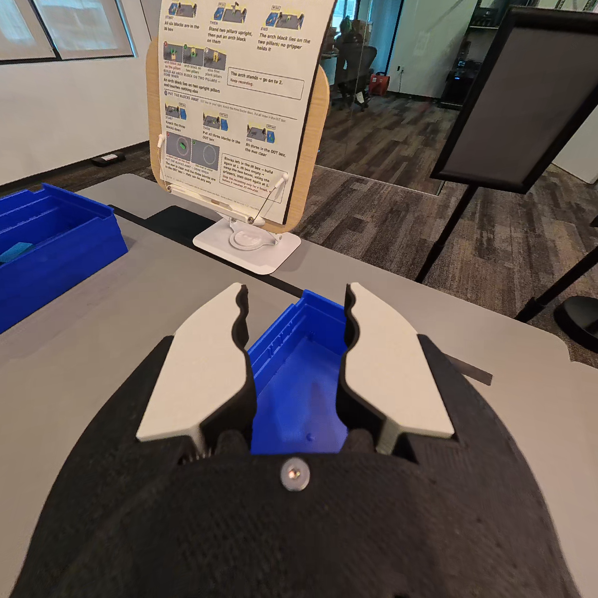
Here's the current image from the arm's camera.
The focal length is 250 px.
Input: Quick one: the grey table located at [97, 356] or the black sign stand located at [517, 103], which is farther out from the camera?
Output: the black sign stand
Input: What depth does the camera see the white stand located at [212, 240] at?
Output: approximately 60.1 cm
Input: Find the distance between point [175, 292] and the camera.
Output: approximately 49.2 cm
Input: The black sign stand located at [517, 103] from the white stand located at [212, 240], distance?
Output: approximately 74.3 cm
